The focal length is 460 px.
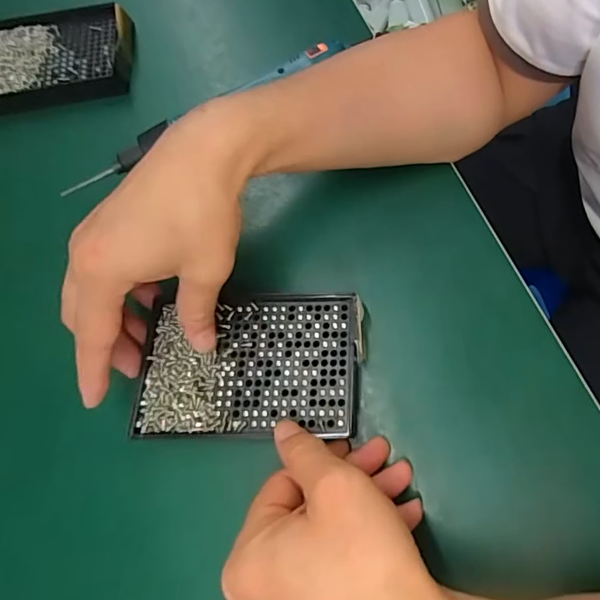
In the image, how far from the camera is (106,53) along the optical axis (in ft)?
1.390

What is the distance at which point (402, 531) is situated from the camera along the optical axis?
9.00 inches

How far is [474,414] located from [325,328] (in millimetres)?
112

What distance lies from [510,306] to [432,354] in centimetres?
6.4

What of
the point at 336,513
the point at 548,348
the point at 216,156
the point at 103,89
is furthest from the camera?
the point at 103,89

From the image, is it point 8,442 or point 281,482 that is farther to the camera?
point 8,442

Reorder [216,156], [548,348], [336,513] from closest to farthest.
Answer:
[336,513]
[216,156]
[548,348]

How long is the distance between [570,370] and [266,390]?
19.7 centimetres

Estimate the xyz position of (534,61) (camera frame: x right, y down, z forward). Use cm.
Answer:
(16.0, -16.3, 26.8)

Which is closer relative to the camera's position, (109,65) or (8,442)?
(8,442)

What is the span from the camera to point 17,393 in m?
0.375

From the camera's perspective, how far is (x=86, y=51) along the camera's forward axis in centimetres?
43.0

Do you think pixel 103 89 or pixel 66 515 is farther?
pixel 103 89

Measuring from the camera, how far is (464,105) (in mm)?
294

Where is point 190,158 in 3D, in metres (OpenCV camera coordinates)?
(-0.054, -0.078, 0.253)

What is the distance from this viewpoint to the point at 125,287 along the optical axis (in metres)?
0.269

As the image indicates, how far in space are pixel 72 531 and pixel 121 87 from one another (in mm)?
335

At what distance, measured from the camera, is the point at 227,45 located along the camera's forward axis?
41.6 cm

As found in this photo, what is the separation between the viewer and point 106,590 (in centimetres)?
34.6

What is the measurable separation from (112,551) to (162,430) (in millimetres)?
87

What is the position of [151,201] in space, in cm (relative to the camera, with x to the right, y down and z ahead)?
(-7.1, -5.4, 25.2)

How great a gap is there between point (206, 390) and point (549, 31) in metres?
0.314

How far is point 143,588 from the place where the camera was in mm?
346
